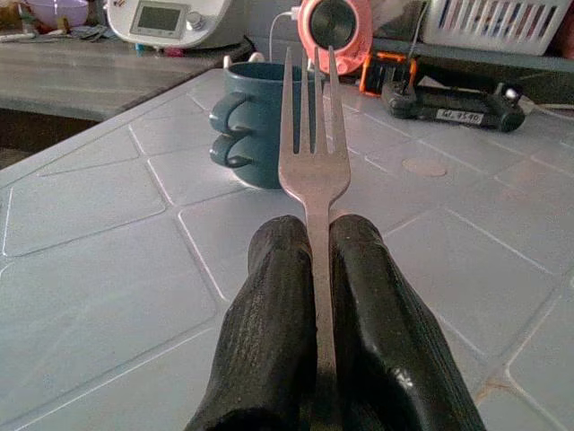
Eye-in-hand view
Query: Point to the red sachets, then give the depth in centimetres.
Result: I don't see any red sachets in this image.
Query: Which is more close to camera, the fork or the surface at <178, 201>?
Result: The fork
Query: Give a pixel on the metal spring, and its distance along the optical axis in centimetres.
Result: I don't see the metal spring anywhere in the frame.
